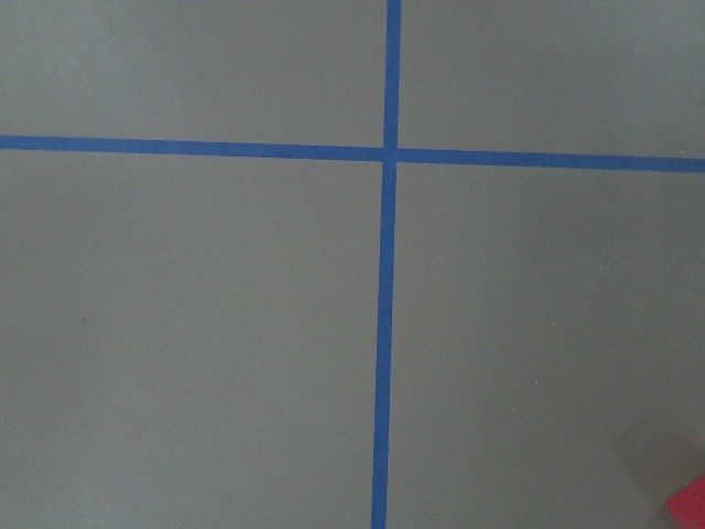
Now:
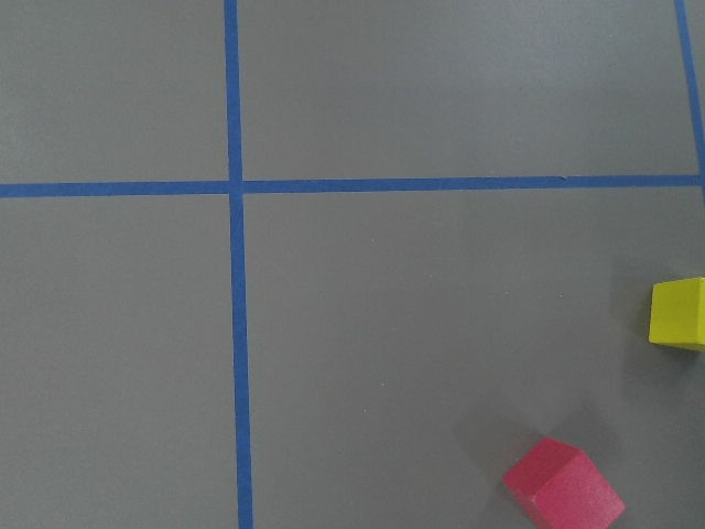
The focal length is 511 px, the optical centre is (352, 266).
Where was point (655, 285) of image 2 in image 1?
out of view
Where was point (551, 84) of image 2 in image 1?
out of view
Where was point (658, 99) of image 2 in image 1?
out of view
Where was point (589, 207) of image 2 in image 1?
out of view
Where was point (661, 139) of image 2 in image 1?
out of view
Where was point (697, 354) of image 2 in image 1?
out of view
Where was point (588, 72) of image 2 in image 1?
out of view
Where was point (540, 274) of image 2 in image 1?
out of view
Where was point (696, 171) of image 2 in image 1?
out of view
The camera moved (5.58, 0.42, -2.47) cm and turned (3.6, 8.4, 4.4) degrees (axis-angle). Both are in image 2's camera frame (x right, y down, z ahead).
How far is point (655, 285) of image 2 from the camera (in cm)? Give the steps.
Match in image 1: out of view, so can't triangulate
Depth ≈ 41.5 cm
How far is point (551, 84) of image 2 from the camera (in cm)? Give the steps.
Match in image 1: out of view, so can't triangulate
Depth ≈ 42.7 cm
